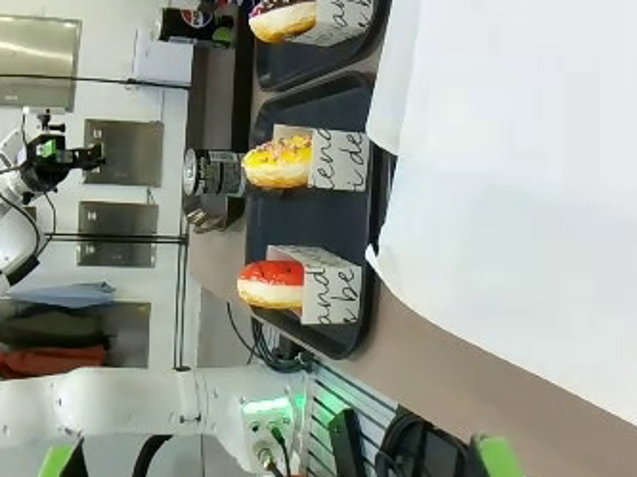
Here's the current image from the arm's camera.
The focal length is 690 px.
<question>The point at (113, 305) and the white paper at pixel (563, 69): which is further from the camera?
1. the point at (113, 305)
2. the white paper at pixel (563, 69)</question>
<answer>1</answer>
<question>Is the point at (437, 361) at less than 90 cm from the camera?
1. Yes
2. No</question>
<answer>1</answer>
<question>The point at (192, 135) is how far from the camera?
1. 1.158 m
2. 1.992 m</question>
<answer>1</answer>
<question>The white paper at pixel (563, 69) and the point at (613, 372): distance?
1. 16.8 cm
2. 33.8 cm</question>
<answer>1</answer>
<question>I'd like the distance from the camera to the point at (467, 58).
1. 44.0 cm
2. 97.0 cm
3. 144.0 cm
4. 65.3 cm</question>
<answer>1</answer>
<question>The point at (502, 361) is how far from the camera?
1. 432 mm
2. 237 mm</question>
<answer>1</answer>
